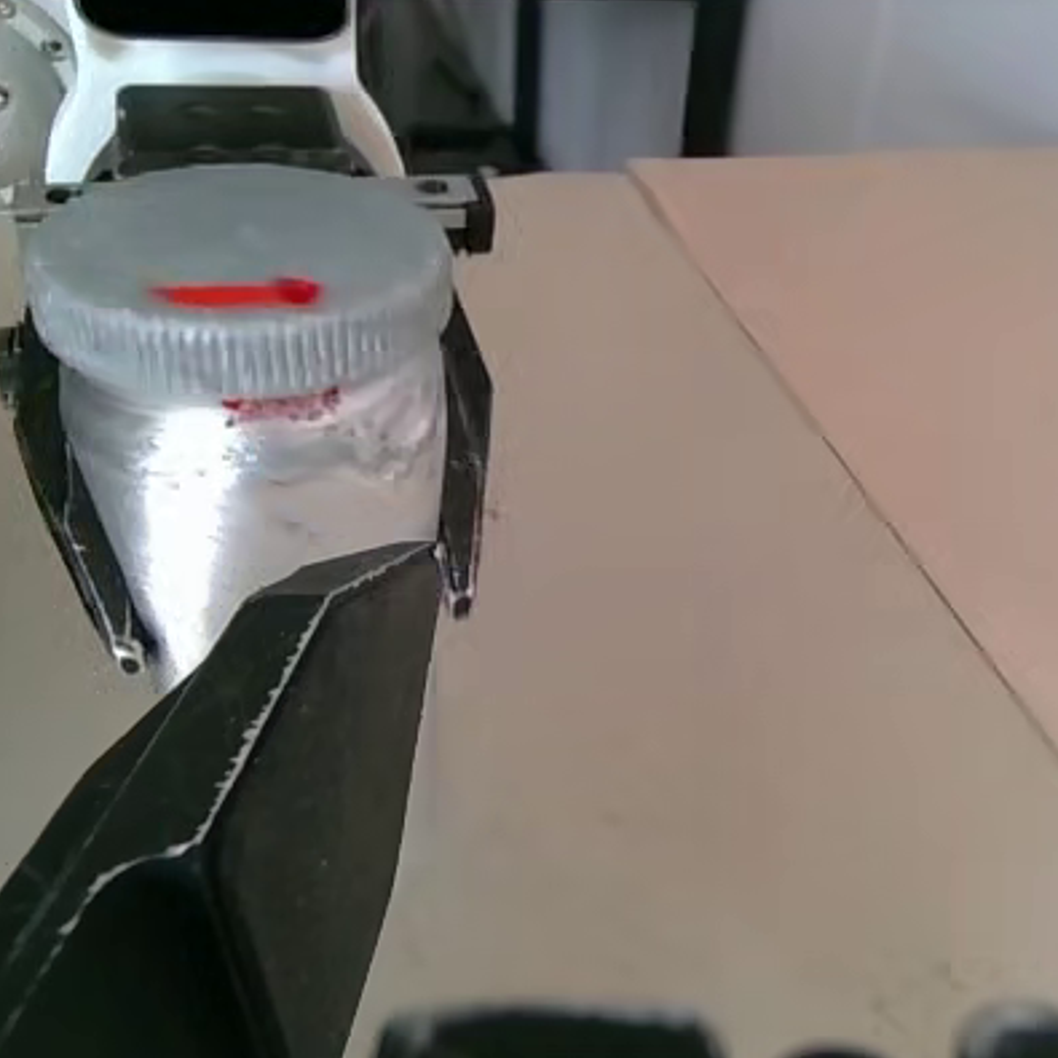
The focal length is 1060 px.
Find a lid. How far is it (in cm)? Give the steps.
Location: (196, 279)
Edges: (28, 282), (451, 282)
Size in pixels = 451 − 28 = 423 px
True size ≈ 4.7 cm
Depth = focal length × true size / size in pixels = 1060 × 4.7 / 423 = 11.8 cm
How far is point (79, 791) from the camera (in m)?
0.060
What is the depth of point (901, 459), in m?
0.469
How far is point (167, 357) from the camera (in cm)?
11.2
